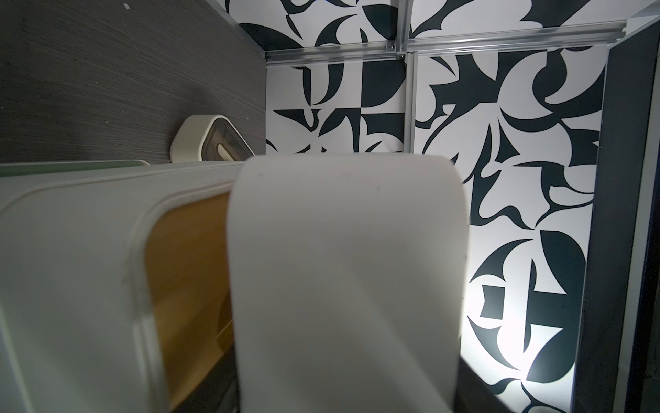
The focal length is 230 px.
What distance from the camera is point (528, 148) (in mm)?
653

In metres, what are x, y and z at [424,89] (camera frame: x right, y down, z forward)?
(0.267, -0.309, 0.702)

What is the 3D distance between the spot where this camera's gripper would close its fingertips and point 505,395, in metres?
0.948

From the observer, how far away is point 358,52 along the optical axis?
2.355ft

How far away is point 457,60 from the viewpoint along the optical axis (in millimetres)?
678

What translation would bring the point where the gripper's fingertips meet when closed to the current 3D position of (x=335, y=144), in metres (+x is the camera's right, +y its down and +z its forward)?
(-0.003, -0.219, 0.671)

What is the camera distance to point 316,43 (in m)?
0.716

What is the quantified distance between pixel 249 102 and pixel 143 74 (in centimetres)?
30.0

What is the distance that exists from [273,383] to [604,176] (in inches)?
36.52

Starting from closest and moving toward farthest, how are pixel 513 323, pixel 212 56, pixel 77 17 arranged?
1. pixel 77 17
2. pixel 212 56
3. pixel 513 323

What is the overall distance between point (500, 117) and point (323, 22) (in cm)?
55.4

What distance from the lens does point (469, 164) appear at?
0.689 metres

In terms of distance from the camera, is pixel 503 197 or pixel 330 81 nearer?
pixel 503 197

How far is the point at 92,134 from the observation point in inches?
11.81

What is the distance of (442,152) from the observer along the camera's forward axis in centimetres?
70.4

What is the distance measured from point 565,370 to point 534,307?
0.190m

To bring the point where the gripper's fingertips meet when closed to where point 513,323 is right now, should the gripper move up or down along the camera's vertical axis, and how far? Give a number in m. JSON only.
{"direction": "down", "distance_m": 0.299}

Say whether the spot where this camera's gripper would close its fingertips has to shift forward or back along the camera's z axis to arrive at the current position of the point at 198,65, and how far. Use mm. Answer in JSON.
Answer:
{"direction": "forward", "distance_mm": 367}

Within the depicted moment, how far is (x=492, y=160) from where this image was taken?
26.58 inches

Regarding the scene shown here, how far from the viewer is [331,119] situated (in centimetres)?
76.3

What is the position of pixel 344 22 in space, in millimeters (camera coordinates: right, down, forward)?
(22, -439, 612)

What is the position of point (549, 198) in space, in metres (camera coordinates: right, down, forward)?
(0.598, -0.001, 0.648)

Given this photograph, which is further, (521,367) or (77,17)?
(521,367)

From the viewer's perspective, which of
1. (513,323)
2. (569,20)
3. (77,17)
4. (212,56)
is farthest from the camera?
(513,323)

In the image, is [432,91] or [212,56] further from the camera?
[432,91]

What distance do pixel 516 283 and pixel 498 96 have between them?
51.2cm

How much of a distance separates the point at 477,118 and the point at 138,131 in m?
0.798
